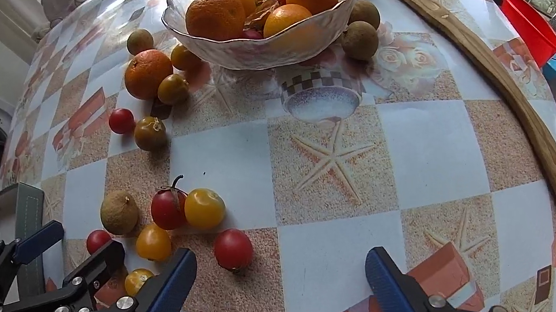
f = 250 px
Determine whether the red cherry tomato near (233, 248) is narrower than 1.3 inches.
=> yes
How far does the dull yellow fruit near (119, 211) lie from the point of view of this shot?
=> 4.9 inches
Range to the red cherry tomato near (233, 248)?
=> 4.5 inches
